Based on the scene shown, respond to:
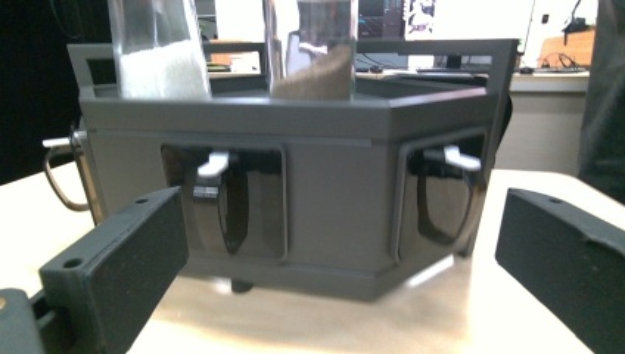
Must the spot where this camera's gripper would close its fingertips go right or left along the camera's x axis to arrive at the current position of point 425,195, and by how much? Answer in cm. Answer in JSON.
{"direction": "right", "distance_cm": 6.6}

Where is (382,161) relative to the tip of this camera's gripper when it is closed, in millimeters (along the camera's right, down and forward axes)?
(32, -16, 75)

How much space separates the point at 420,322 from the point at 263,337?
11.7cm

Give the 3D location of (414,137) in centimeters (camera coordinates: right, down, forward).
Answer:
(6.3, -2.4, 19.4)

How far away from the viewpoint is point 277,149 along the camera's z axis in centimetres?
20.4

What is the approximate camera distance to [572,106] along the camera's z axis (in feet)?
4.433

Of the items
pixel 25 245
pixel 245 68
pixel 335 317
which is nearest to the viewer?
pixel 335 317

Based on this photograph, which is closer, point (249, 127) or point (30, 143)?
point (249, 127)

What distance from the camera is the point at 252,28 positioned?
13.149 feet

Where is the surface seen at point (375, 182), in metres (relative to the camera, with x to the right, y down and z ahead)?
(0.038, 0.003, 0.193)

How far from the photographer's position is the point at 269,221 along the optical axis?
0.221 m

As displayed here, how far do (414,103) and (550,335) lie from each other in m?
0.193

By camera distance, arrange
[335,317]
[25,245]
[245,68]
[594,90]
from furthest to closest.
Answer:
1. [245,68]
2. [594,90]
3. [25,245]
4. [335,317]

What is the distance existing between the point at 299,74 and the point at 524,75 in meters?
1.528

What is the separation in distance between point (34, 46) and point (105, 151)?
147.1 centimetres

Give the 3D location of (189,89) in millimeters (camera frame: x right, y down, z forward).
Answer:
(-98, -70, 257)

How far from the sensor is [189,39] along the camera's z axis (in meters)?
0.252

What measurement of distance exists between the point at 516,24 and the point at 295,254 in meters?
1.800

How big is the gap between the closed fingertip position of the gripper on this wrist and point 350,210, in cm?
9.4

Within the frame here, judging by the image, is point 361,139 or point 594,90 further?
point 594,90

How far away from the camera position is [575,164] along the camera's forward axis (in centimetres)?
142.5

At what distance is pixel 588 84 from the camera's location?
1.125 m

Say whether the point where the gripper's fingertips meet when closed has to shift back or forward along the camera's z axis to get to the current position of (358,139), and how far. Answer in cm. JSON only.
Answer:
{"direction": "forward", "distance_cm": 7.5}

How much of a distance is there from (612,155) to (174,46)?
1.382m

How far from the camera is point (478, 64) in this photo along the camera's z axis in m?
1.711

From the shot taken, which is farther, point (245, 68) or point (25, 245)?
point (245, 68)

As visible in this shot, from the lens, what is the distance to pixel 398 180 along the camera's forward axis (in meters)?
0.195
